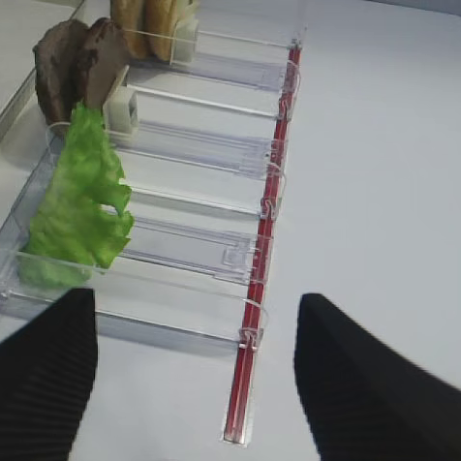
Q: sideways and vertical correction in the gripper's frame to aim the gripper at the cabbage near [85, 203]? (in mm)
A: 67 left and 26 down
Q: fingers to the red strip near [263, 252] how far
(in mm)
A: 222
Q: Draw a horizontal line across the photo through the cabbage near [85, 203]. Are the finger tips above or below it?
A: below
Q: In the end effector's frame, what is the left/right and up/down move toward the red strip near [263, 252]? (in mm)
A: 45 right and 80 down
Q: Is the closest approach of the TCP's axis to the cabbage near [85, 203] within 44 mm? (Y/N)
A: N
